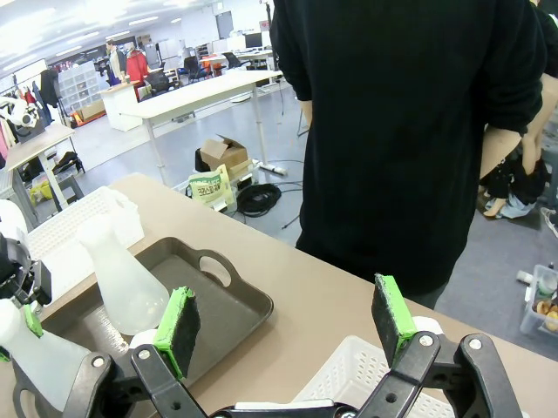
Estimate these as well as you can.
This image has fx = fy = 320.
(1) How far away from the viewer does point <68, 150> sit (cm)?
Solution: About 377.1 cm
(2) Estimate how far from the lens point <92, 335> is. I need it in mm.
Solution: About 414 mm
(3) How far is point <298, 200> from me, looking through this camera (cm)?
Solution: About 230.0 cm
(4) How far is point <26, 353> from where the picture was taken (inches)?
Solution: About 9.2 in
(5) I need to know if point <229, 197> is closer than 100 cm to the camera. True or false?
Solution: False
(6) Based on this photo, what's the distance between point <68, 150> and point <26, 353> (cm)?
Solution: About 462.8 cm
